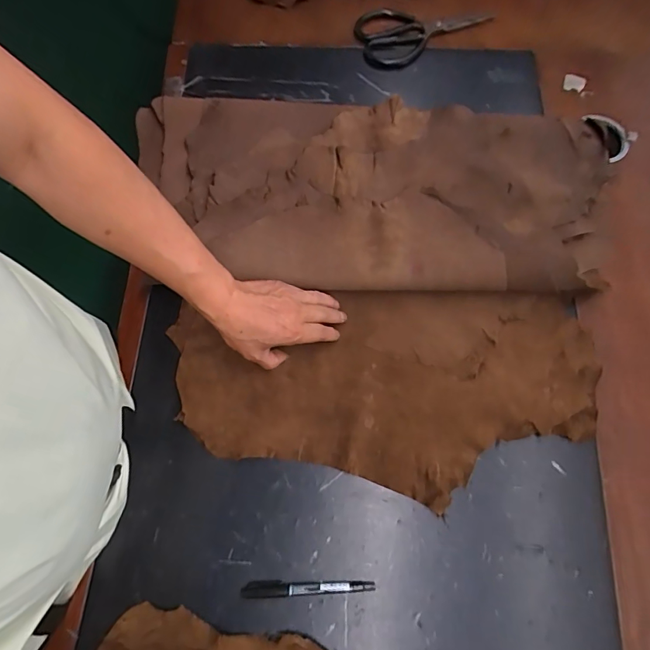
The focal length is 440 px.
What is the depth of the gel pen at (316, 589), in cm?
46.3
